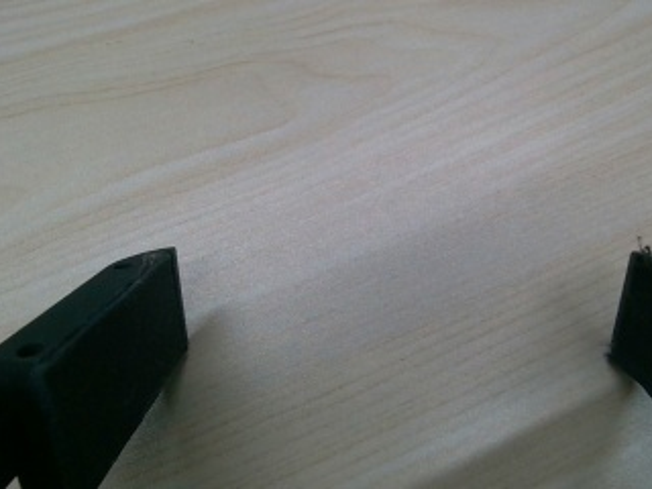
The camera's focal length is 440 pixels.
which nearer the surface at x=182, y=396 or the surface at x=151, y=172 = surface at x=182, y=396
distance camera to the surface at x=198, y=204 (mm) = 119
the surface at x=300, y=400 camera depth (mm) = 96
depth of the surface at x=176, y=198 (mm) = 120
depth of the surface at x=247, y=161 (mm) = 124
camera range to the surface at x=602, y=96 (mm) = 125
